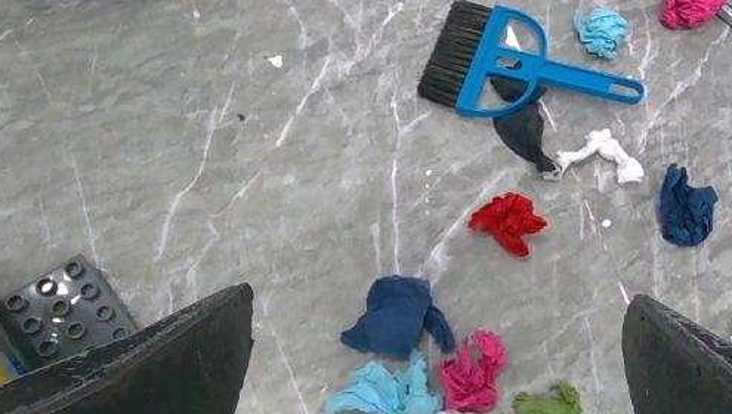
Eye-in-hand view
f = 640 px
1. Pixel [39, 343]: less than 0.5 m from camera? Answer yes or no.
Yes.
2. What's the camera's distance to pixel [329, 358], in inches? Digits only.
15.0
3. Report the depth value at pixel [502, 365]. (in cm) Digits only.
36.9
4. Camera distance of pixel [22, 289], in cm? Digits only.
37.8
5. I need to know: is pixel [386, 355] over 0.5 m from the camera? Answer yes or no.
No.
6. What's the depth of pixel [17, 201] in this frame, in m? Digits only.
0.419
